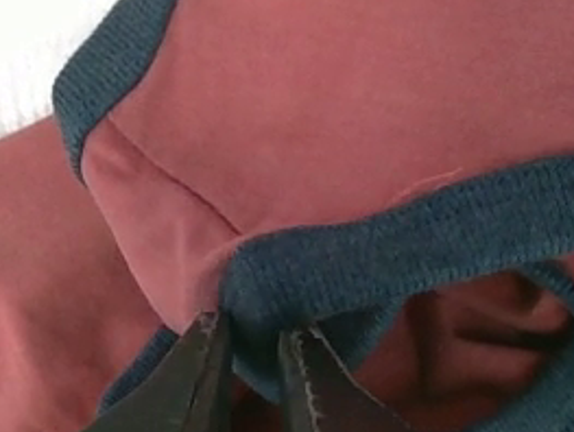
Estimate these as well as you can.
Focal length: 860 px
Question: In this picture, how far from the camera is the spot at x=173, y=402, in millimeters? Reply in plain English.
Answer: About 102mm from the camera.

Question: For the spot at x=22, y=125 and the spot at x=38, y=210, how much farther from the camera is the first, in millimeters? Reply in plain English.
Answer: About 36mm.

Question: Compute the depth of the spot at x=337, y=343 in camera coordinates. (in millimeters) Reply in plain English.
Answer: The spot at x=337, y=343 sits about 143mm away.

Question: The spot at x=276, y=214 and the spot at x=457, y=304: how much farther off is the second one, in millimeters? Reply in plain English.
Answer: The gap is 23mm.

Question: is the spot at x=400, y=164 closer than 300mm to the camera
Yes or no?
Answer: Yes

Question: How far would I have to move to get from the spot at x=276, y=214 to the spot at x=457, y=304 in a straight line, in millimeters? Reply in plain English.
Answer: 45mm or so.

